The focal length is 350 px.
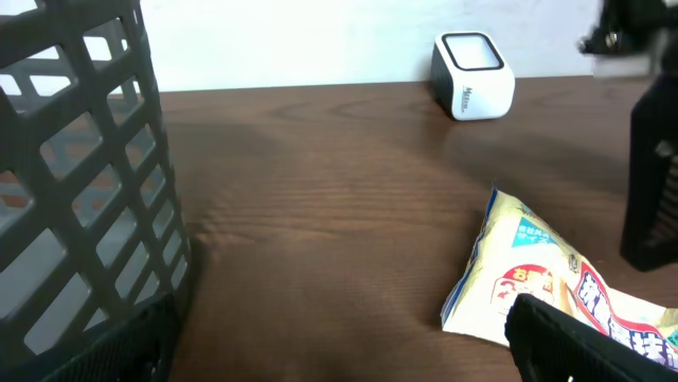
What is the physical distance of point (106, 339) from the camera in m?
0.07

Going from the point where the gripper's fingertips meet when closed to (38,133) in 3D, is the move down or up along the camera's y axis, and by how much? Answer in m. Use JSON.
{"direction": "up", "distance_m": 0.052}

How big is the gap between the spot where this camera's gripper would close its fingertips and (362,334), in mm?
156

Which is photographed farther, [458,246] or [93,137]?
[458,246]

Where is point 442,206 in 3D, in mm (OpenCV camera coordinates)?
(99, 14, 339)

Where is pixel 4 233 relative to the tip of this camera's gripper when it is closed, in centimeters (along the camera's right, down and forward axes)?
(-9.4, -2.2, 0.1)

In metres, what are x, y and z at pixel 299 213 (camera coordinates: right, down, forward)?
(-0.040, 0.021, 0.330)

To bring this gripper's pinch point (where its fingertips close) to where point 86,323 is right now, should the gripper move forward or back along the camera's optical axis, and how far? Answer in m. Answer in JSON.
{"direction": "forward", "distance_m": 0.037}

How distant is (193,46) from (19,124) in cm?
47.5

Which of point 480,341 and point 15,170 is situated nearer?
point 15,170

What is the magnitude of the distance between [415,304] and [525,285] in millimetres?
78

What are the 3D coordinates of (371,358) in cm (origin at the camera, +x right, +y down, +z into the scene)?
(2.0, 10.9, 22.4)

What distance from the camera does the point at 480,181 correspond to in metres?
0.37

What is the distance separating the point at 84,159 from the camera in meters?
0.12

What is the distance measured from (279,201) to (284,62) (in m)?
0.29

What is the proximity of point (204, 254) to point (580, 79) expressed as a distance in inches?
25.92

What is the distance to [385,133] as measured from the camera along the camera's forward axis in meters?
0.45

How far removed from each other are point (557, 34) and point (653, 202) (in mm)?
528

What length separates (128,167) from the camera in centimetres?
15.3

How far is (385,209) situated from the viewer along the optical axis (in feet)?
1.10

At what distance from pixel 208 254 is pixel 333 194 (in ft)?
0.43

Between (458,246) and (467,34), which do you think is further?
(467,34)

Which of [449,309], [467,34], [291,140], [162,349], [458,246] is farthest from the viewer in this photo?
[467,34]

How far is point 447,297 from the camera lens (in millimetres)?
258

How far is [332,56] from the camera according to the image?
1.770 feet

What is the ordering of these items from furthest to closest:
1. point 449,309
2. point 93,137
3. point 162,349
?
point 449,309 → point 93,137 → point 162,349

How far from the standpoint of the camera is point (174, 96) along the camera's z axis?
20.95 inches
